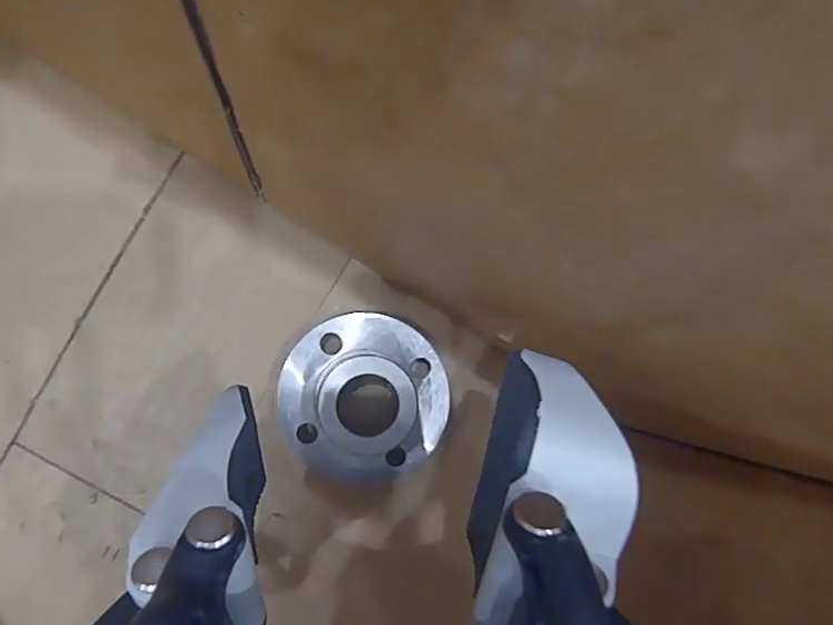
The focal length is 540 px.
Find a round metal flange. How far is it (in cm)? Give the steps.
Position in the image: (361, 410)
Edges: (278, 404), (448, 389)
Size in the image = sqrt((448 - 278)^2 + (404 - 389)^2) = 171 px
Physical size ≈ 5.4 cm
Distance = focal length * physical size / size in the image = 540 * 5.4 / 171 = 17.1 cm
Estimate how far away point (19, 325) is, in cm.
16.8
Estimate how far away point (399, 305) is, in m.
0.180
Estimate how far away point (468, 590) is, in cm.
20.0
